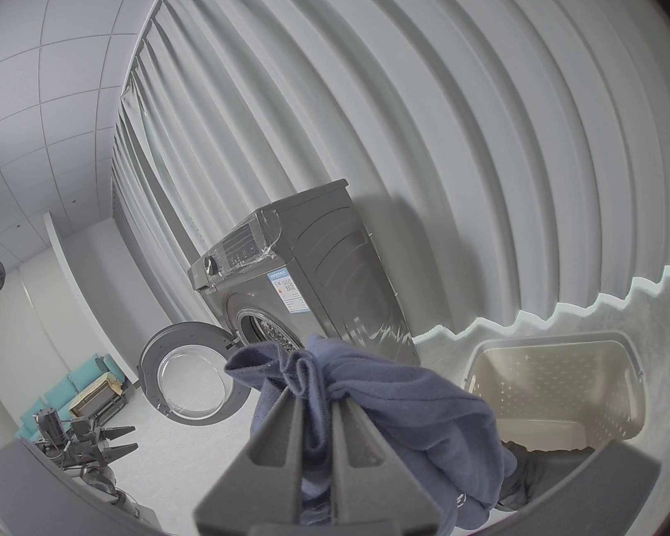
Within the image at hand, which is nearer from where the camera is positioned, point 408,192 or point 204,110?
point 408,192

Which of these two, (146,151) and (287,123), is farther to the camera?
(146,151)

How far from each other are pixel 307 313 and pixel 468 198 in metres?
0.698

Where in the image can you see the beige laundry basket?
(569, 384)

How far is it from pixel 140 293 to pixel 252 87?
4.067m

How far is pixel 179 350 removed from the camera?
2.145 ft

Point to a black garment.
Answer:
(527, 472)

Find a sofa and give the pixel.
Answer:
[70, 384]

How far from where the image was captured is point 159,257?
1877 millimetres

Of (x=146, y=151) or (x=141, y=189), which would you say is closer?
(x=146, y=151)

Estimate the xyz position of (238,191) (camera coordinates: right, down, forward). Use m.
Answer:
(-0.596, -0.484, 1.232)

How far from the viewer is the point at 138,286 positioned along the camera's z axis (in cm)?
300.1

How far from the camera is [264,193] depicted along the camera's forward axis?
114.4 centimetres

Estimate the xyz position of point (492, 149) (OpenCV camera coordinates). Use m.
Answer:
(0.559, -0.409, 0.614)

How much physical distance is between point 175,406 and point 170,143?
5.734ft

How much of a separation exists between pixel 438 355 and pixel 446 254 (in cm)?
46.1

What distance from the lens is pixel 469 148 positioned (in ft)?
1.955

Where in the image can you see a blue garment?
[403, 417]

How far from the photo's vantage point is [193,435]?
0.973 m

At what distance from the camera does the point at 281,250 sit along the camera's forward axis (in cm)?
43.1

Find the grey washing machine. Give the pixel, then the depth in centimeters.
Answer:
(295, 276), 44.5 centimeters

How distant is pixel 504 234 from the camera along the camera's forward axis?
69.3 centimetres
